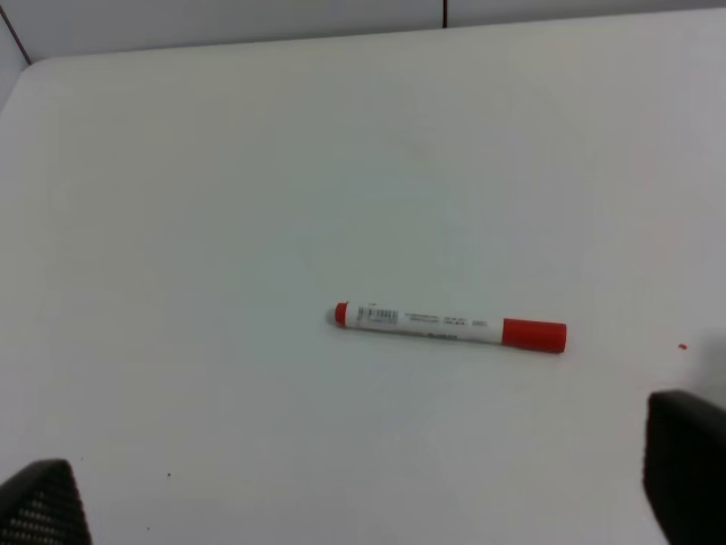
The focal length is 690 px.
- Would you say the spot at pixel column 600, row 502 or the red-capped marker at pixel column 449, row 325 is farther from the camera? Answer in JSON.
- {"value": "red-capped marker at pixel column 449, row 325"}
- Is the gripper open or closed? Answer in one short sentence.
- The gripper is open.
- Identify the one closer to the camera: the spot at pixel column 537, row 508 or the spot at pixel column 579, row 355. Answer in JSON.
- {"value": "spot at pixel column 537, row 508"}
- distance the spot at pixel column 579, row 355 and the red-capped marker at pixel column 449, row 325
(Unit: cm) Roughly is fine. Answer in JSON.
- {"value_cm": 8}
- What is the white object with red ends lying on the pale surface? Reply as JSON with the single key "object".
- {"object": "marker"}
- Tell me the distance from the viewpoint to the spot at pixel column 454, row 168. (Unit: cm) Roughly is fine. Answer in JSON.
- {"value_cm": 52}
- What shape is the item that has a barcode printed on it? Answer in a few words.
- A long, thin cylinder
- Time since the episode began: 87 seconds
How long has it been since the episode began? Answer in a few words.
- 87 seconds
